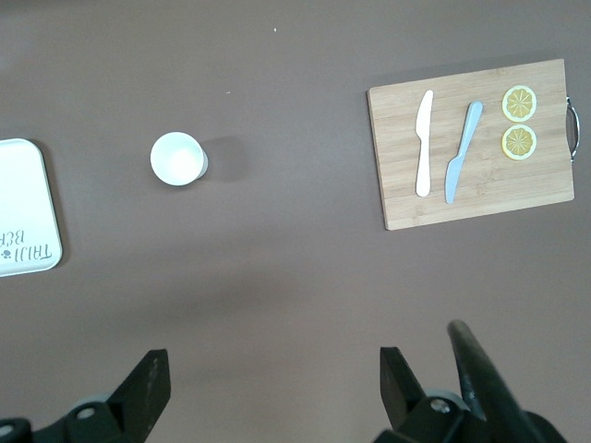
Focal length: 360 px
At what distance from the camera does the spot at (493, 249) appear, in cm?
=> The depth is 63.1 cm.
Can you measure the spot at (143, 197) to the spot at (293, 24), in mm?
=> ~378 mm
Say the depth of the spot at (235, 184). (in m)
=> I'd estimate 0.605 m.
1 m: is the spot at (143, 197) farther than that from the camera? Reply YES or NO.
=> NO
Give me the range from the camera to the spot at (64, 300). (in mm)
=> Approximately 616 mm.
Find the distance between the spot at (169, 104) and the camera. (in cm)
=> Depth: 58.6 cm.
